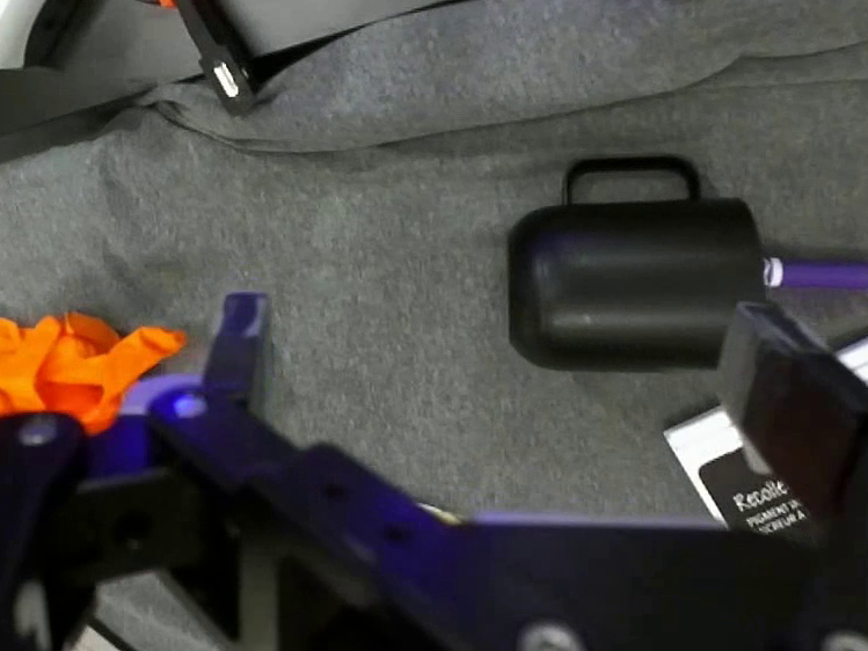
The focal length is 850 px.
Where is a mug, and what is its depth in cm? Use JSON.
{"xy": [631, 280], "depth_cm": 37.9}
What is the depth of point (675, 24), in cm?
39.4
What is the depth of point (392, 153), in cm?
46.3
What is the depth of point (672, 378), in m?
0.467
